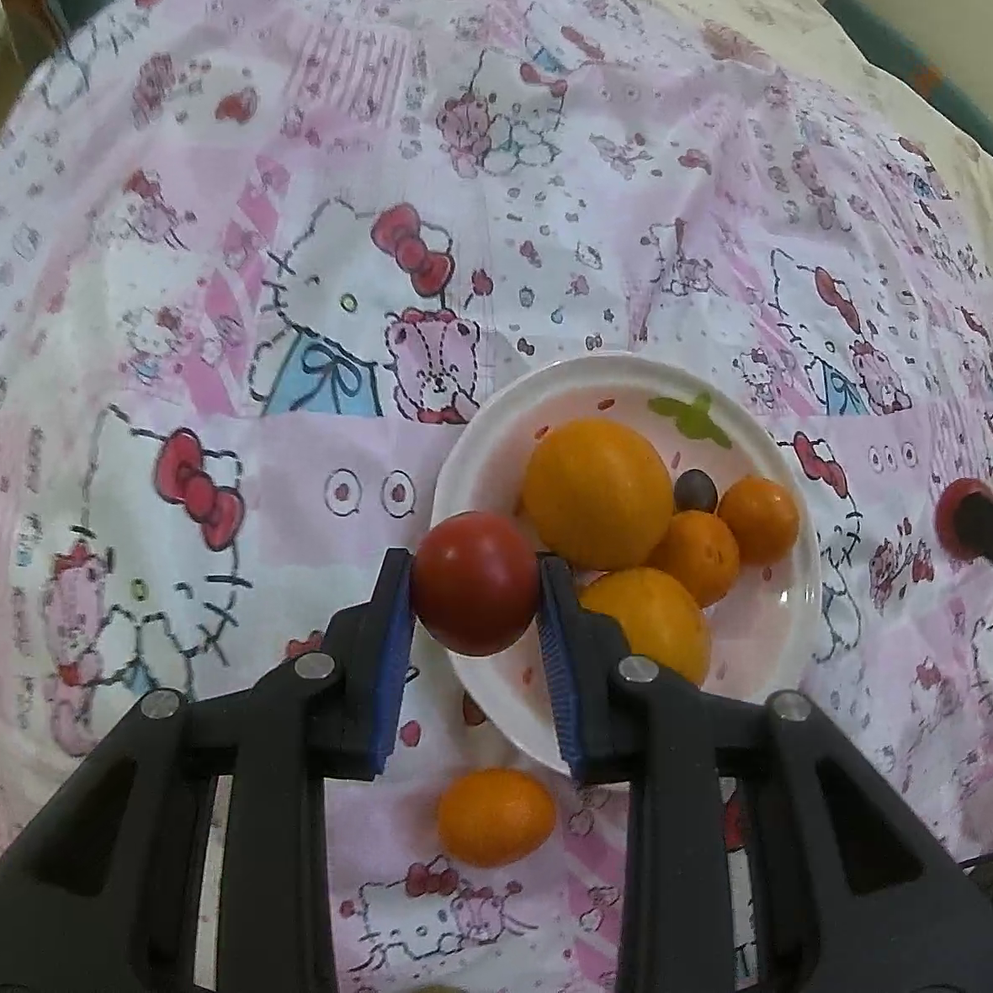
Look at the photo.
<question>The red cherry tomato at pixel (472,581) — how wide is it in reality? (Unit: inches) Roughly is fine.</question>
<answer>1 in.</answer>
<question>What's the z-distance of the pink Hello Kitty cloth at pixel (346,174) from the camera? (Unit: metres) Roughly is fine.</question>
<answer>0.27 m.</answer>
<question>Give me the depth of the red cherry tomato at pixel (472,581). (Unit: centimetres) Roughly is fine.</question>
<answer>10 cm.</answer>
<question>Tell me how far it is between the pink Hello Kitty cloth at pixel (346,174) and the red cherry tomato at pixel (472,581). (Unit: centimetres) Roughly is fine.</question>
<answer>26 cm.</answer>
